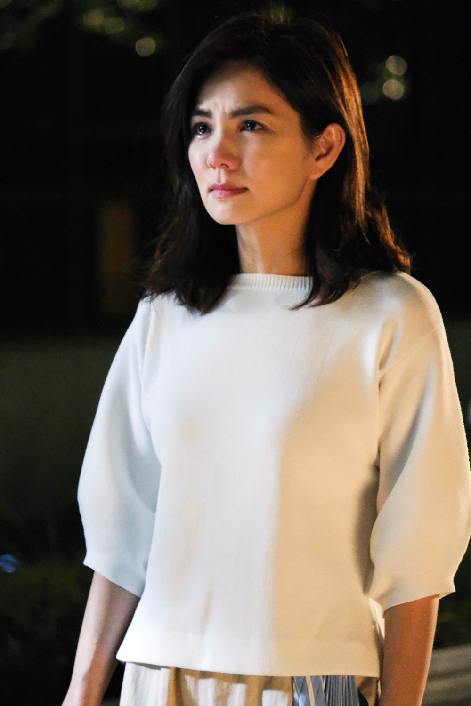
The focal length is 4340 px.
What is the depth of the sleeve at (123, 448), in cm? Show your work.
Edges: (141, 301), (109, 580)
True size ≈ 32.0 cm
Size in pixels = √((141 − 109)² + (580 − 301)²) = 281 px
Distance from the camera = focal length × true size / size in pixels = 4340 × 32.0 / 281 = 494.2 cm
